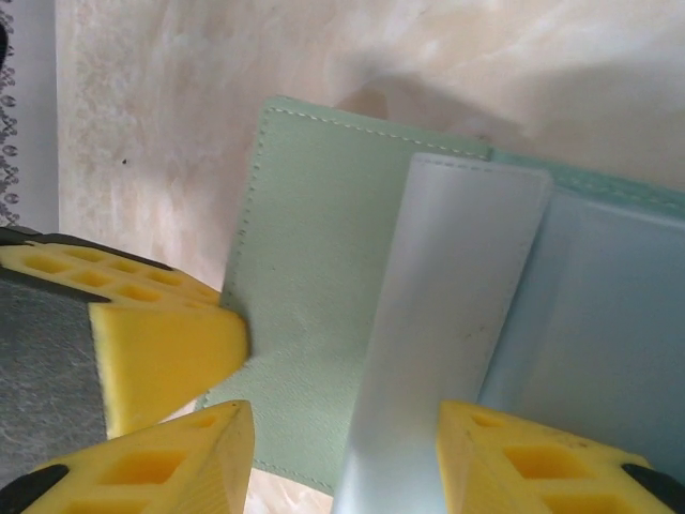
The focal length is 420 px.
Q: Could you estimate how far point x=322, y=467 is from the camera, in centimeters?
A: 12.0
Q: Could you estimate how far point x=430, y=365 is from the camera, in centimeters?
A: 9.0
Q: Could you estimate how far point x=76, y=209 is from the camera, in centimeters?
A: 44.7
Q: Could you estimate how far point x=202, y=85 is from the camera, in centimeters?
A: 21.2
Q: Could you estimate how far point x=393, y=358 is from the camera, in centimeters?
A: 9.2
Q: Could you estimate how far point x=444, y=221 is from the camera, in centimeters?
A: 8.4
